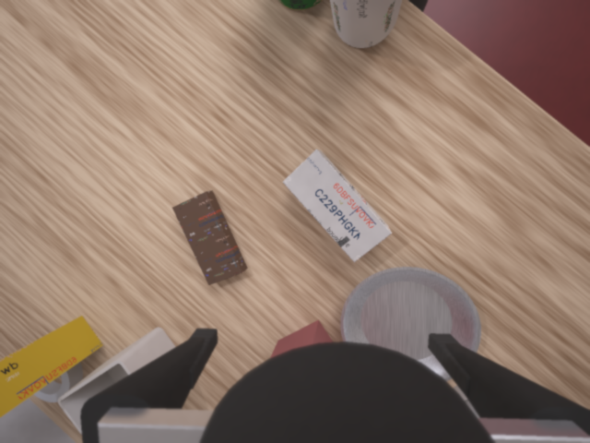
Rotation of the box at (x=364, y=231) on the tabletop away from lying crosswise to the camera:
47°
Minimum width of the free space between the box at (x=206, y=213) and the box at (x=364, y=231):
4.0 inches
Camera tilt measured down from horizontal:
74°
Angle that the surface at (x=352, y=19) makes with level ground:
90°
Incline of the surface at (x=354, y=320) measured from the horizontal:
33°
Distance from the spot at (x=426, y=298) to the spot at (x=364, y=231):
4.8 inches
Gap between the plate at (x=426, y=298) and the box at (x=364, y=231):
1.1 inches
